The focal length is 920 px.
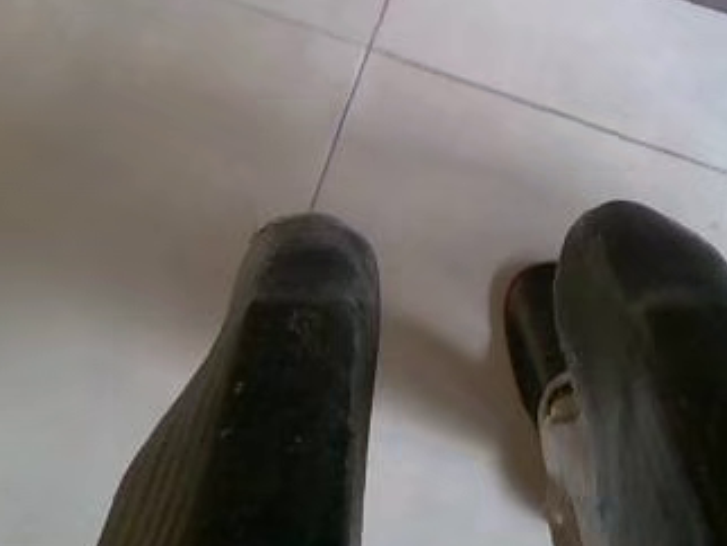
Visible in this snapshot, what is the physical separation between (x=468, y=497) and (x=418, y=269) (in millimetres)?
161

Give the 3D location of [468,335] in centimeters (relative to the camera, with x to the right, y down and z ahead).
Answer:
(7.3, 4.2, 63.6)

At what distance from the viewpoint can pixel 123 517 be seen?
2.64 inches

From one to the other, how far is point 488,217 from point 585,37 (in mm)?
141

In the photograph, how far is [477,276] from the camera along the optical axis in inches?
24.96

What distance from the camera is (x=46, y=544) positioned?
68.0 centimetres

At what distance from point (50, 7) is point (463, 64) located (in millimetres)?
301

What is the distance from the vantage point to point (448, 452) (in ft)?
2.10

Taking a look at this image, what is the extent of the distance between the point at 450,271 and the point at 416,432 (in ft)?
0.37

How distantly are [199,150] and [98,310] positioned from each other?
0.14m

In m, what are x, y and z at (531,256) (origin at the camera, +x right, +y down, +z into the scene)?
(0.116, -0.012, 0.629)

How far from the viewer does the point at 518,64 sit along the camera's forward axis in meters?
0.62

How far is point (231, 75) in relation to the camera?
25.37 inches

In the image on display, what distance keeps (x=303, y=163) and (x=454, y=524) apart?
0.891 feet

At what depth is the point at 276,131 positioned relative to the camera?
2.110ft

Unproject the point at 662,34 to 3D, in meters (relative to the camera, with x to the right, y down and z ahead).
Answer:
(0.205, -0.163, 0.607)

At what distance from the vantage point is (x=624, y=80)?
24.13 inches

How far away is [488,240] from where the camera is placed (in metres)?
0.63
